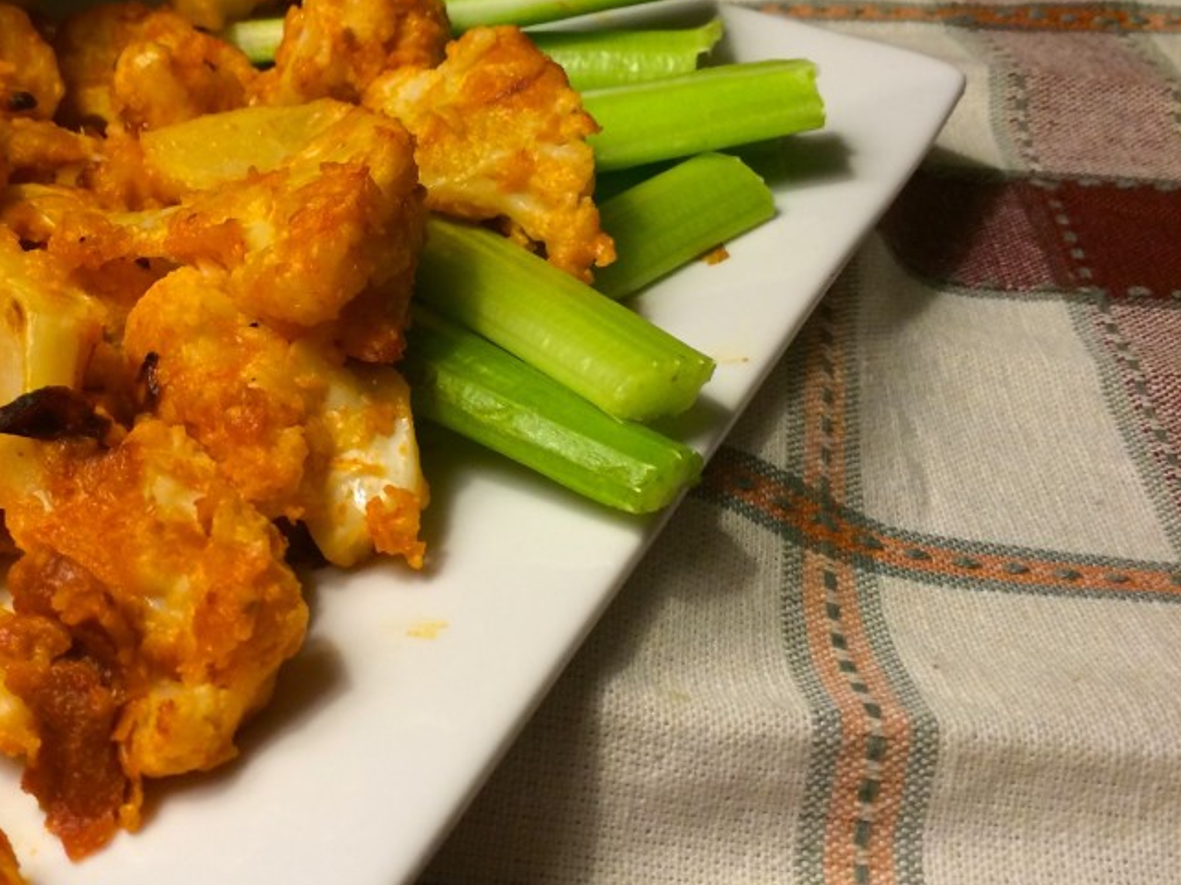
the breaded cauliflower piece near <138, 621> aperture needed - 0.036 m
